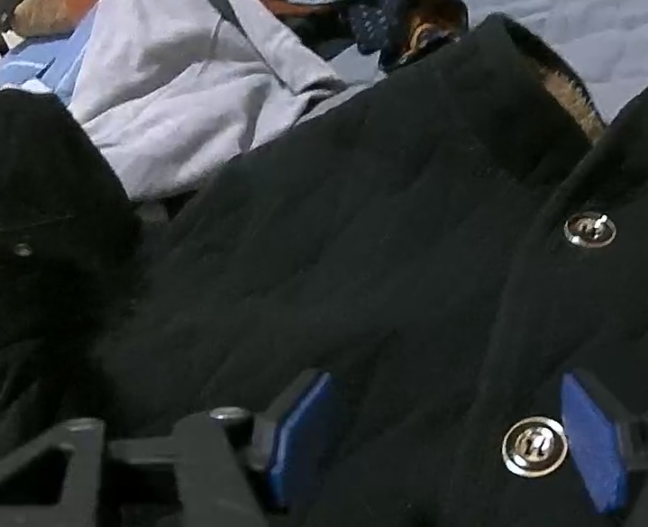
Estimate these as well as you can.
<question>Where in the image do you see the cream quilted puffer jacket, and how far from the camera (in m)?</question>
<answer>I don't see the cream quilted puffer jacket anywhere in the frame.</answer>
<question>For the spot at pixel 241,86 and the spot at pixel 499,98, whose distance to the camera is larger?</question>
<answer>The spot at pixel 241,86 is deeper.</answer>
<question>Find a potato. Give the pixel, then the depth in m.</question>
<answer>I can't spot any potato.</answer>
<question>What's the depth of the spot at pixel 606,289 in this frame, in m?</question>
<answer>Somewhere near 0.205 metres.</answer>
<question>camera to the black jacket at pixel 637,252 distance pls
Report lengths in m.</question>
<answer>Maybe 0.209 metres.</answer>
